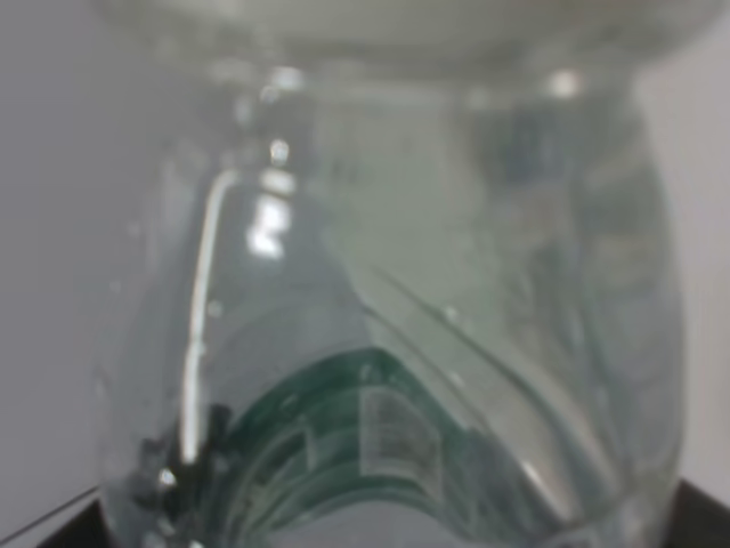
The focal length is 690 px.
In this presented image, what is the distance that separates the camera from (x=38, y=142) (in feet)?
0.889

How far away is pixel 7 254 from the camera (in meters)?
0.269

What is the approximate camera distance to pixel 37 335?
0.898 ft

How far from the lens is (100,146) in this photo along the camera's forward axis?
280 mm

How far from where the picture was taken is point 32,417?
0.274 meters
